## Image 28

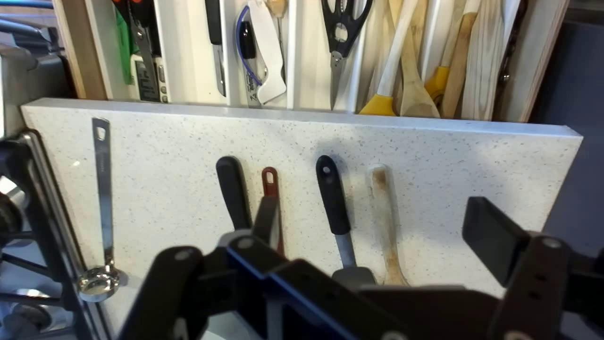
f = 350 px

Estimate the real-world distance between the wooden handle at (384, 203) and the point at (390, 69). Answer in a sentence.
That's roughly 18.2 cm.
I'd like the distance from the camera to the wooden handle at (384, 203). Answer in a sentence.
It's roughly 43.6 cm from the lens.
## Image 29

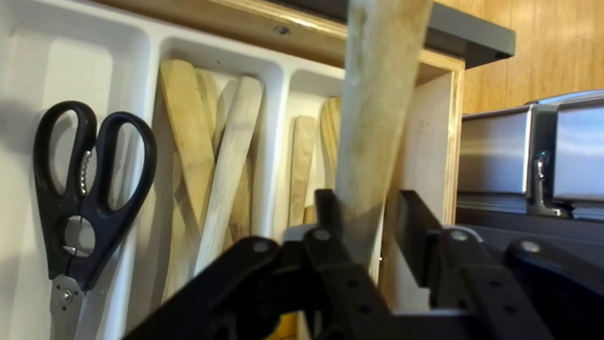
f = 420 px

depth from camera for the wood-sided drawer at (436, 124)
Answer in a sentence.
I'd say 33.2 cm.
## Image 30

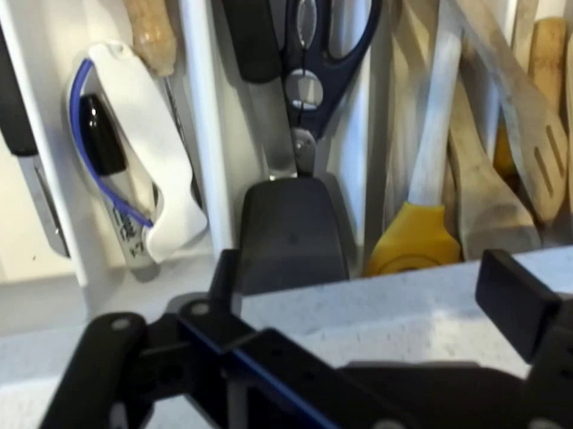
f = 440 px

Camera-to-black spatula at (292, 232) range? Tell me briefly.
30.0 cm.
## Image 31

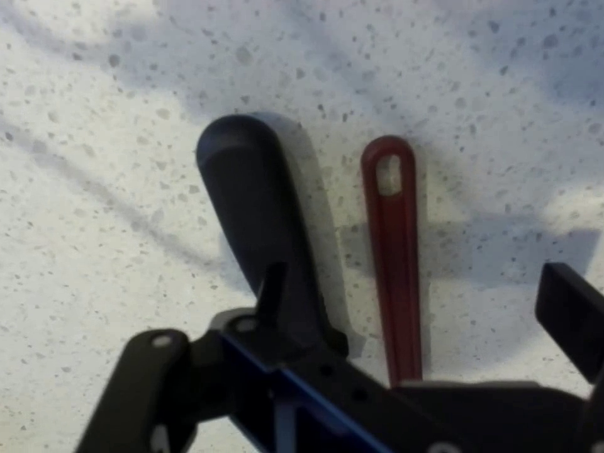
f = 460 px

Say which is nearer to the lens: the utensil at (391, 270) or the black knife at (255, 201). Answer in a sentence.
The closer one is the black knife.
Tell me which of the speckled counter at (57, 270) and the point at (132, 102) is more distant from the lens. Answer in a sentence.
My answer is the speckled counter at (57, 270).
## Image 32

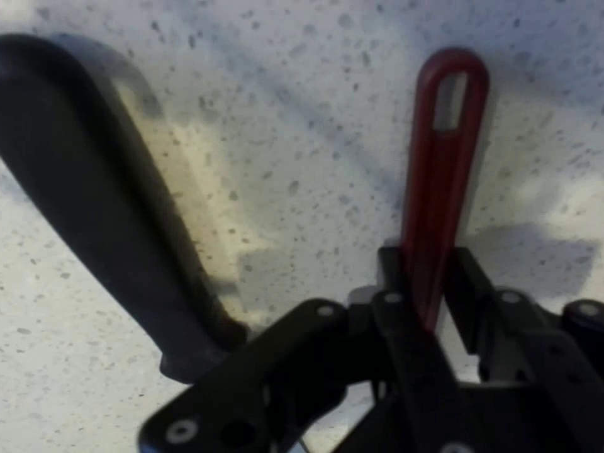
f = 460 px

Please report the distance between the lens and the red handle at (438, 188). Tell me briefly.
14.2 cm, roughly.
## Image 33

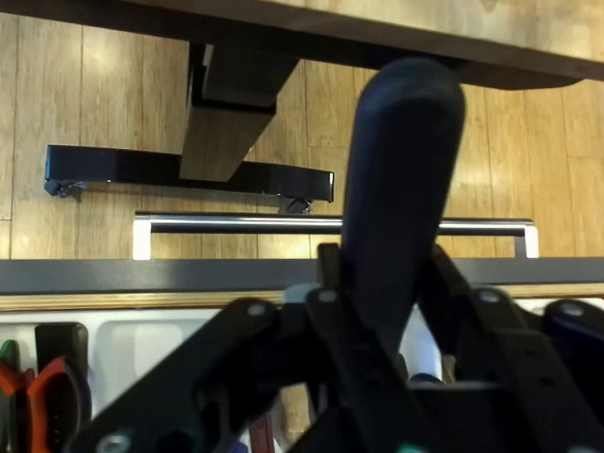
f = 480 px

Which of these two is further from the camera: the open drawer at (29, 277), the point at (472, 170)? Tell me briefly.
The point at (472, 170), I'd say.
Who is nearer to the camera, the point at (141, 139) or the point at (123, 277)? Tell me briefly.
Closer: the point at (123, 277)
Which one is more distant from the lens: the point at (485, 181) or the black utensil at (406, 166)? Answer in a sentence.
The point at (485, 181) lies farther out.
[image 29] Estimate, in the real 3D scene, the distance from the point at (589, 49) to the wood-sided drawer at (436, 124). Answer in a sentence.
That's roughly 193.4 cm.
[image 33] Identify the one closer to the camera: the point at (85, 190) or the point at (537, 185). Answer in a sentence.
The point at (85, 190) is nearer the lens.
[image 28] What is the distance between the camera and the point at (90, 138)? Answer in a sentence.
That's 44.2 cm.
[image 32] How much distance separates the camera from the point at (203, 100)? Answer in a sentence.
The point at (203, 100) sits about 13.1 cm away.
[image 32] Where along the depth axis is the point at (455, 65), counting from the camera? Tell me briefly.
Looks like 12.1 cm.
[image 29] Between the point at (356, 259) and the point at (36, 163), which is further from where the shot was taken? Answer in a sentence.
The more distant is the point at (36, 163).
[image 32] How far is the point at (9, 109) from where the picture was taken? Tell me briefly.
11.1 cm or so.
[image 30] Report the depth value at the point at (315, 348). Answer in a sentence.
The point at (315, 348) sits about 19.6 cm away.
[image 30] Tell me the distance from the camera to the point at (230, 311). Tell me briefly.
Roughly 11.6 cm from the viewpoint.
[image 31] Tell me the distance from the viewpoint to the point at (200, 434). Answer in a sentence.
I'd say 27.0 cm.
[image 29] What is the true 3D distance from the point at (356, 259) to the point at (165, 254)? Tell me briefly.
Around 17.2 cm, point to point.
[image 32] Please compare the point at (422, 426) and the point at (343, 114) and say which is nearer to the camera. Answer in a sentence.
Pretty sure it's the point at (422, 426).
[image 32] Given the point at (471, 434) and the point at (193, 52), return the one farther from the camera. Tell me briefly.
Probably the point at (193, 52).
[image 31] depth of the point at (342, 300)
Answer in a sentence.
It's roughly 21.0 cm from the lens.
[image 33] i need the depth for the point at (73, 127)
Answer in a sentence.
It's roughly 109.7 cm from the lens.
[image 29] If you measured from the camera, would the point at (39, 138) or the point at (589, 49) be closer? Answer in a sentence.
The point at (39, 138) is nearer the lens.
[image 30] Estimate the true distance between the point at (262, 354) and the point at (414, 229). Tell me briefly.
Looks like 22.2 cm.
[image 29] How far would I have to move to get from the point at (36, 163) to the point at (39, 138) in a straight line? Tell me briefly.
About 1.7 cm.
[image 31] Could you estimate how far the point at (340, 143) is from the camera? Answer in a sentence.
Its depth is about 16.6 cm.
